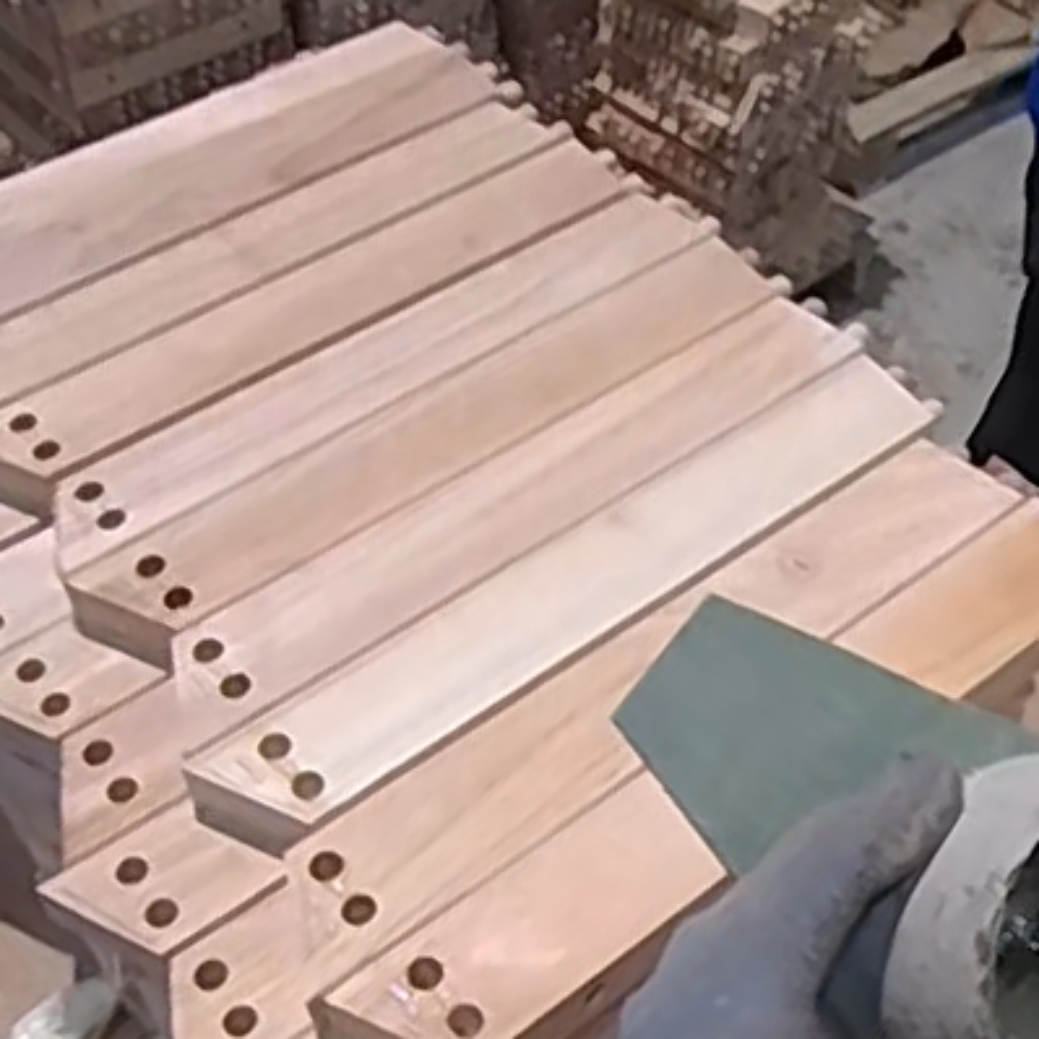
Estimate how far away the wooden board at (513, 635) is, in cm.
49.3
